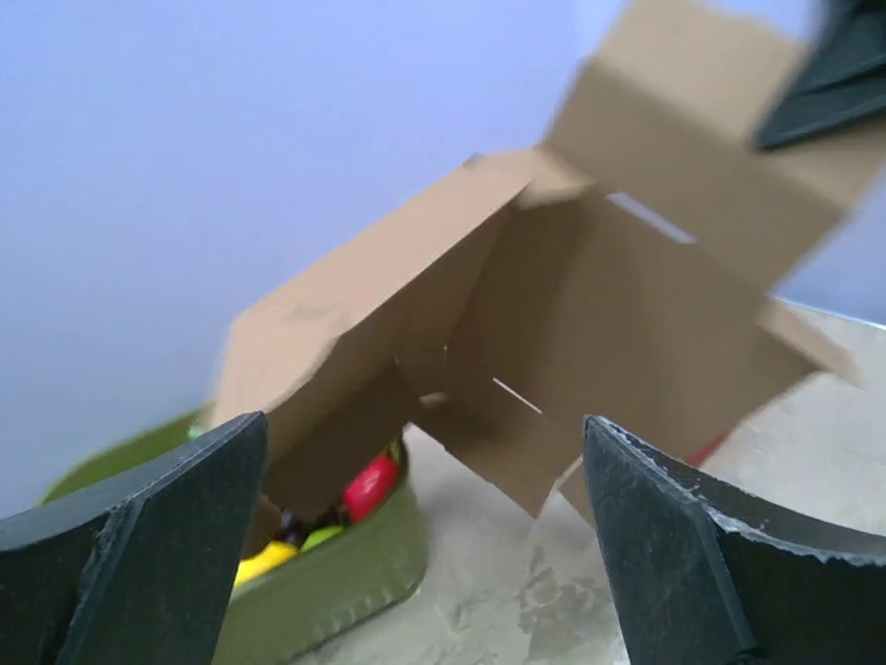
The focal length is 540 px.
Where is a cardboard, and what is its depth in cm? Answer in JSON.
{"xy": [512, 305], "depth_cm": 45.5}
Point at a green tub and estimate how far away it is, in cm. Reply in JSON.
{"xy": [327, 589], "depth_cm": 47.8}
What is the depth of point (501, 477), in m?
0.50
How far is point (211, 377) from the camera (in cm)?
67.2
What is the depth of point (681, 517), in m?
0.09
